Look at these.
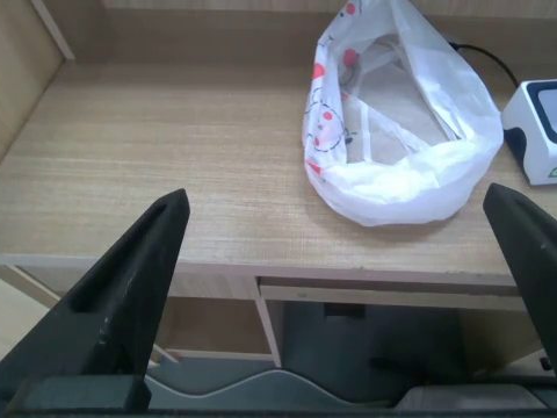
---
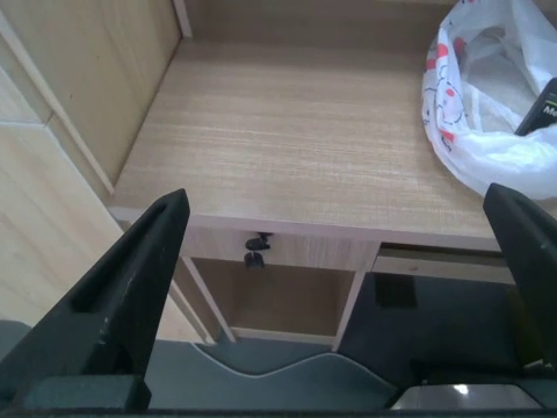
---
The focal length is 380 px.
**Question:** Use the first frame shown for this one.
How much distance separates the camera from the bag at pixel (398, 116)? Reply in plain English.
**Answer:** The bag at pixel (398, 116) sits 49.6cm from the camera.

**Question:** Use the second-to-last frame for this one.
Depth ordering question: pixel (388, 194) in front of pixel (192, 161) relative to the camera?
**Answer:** Yes

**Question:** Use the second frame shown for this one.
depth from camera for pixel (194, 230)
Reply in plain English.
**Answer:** Along the camera's viewing axis, pixel (194, 230) is 48.3cm out.

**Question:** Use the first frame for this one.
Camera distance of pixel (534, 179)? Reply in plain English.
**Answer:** Pixel (534, 179) lies at roughly 42.3cm from the camera.

